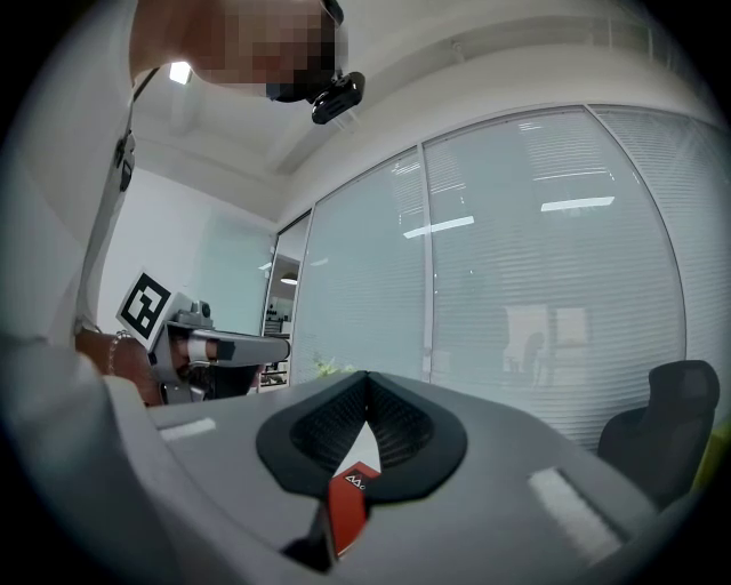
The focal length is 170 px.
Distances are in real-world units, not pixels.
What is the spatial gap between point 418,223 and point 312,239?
38.00 inches

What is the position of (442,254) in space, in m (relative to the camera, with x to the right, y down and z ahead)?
(0.320, -0.147, 0.692)

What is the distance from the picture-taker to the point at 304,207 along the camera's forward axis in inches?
67.11

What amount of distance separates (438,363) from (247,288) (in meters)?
2.136

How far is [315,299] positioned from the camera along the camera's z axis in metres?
1.189

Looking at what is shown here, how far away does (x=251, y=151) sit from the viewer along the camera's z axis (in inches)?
71.36

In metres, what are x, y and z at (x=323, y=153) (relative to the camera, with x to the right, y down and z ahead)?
(-0.545, -1.690, 1.795)

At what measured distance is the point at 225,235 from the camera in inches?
64.88

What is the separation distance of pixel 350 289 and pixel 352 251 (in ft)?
0.793

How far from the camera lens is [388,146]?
1.068m

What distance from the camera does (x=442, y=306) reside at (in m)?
0.650

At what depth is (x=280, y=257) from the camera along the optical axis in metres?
2.279

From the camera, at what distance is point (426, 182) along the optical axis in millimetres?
807

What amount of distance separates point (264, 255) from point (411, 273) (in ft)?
6.592

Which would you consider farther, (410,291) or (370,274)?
(370,274)

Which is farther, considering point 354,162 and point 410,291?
point 354,162

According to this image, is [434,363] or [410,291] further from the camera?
[410,291]

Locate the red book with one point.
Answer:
[348,506]
